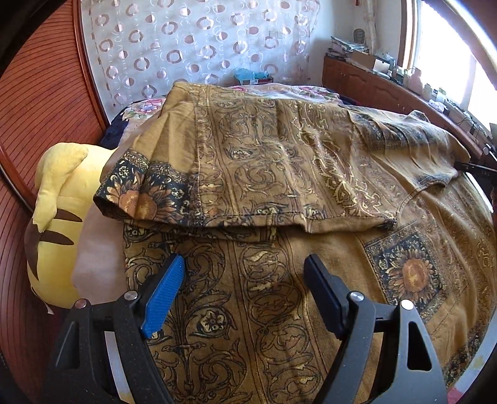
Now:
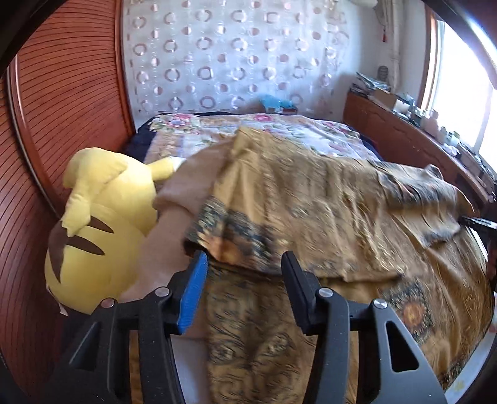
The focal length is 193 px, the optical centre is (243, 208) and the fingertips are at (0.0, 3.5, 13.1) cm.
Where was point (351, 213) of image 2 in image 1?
[314, 151]
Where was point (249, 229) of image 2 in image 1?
[169, 178]
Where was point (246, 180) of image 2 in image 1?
[175, 129]
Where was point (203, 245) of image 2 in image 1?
[111, 199]
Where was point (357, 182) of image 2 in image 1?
[321, 120]
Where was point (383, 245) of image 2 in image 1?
[363, 187]
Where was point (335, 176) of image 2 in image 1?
[290, 114]
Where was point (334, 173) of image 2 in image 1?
[288, 110]
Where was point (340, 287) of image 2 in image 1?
[303, 241]
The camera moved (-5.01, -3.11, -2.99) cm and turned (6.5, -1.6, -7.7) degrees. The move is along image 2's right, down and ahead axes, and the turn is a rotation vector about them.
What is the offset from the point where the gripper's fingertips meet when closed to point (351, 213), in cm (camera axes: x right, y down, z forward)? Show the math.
Match in image 1: (314, 151)
Lens distortion: too large to triangulate
Estimated depth ~ 20.4 cm
Right of the camera ~ 12.9 cm
Down from the camera ~ 0.6 cm
From the fingertips = (right, down, depth) - fingertips = (12.9, 0.6, 20.4) - (0.0, 3.5, 13.1) = (12.9, -2.9, 7.3) cm
If I closed now, would that point be between the fingertips? no
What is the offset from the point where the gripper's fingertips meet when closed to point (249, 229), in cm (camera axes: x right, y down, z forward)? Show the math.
Match in image 1: (169, 178)
Lens distortion: small
Corrected for the turn = (169, 178) rotated by (-6.5, 1.6, 7.7) degrees = (179, 191)
Parallax in x = 179 - 249 = -70 px
Pixels from centre = 179 - 243 = -64 px
Depth = (focal length * move right - pixels from centre * move ahead) / parallax = (193 * (-5.01) - (-64) * (-2.99)) / (-70) = (-966.93 - 191.36) / (-70) = -1158.29 / (-70) = 16.5 cm
Right of the camera = (x - centre x) * depth / focal length = (249 - 243) * 16.5 / 193 = 0.5 cm
Down from the camera = (y - centre y) * depth / focal length = (229 - 208) * 16.5 / 193 = 1.8 cm
From the fingertips = (right, down, depth) - fingertips = (0.5, 1.8, 16.5) - (0.0, 3.5, 13.1) = (0.5, -1.7, 3.4) cm
If I closed now, would that point be between the fingertips? no
